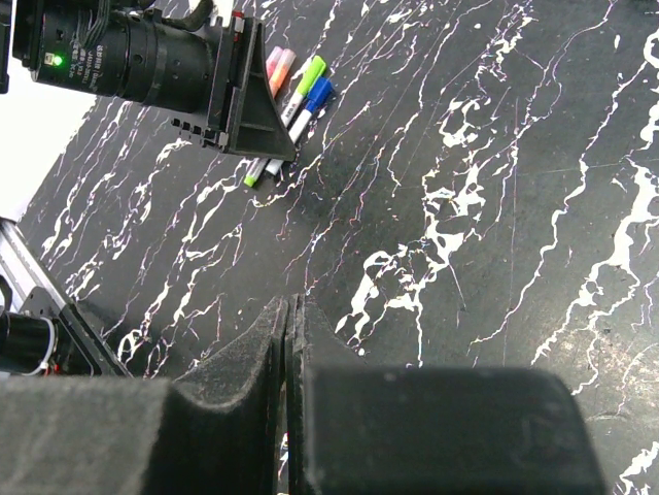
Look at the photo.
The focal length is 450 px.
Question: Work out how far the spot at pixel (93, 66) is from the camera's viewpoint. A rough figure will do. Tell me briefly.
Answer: About 11 in.

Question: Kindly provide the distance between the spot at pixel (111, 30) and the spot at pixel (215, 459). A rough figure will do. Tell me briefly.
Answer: Around 12 in, point to point.

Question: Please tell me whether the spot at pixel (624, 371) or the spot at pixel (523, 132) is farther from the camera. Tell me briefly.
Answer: It's the spot at pixel (523, 132).

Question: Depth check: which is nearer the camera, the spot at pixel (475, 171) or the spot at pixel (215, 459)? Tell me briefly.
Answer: The spot at pixel (215, 459) is closest.

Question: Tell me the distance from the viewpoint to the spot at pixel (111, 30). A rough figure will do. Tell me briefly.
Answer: About 11 in from the camera.

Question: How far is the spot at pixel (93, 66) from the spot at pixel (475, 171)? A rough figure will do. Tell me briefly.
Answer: My estimate is 10 in.

